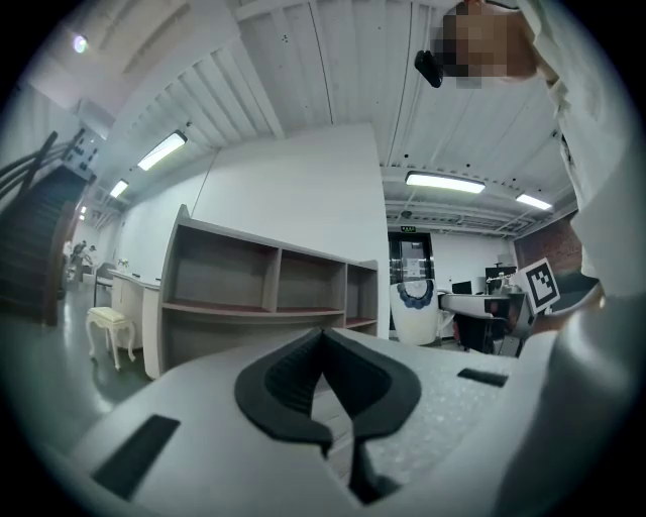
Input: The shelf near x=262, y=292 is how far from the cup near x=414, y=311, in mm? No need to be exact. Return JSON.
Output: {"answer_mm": 506}
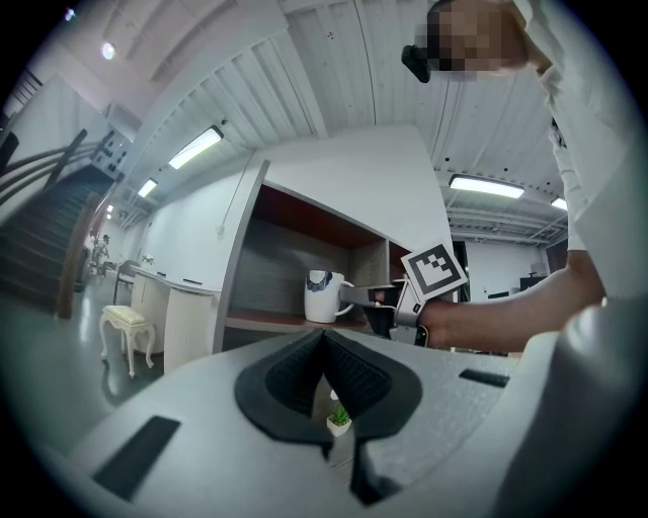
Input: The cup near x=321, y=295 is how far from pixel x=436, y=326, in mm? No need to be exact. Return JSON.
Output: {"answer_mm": 192}
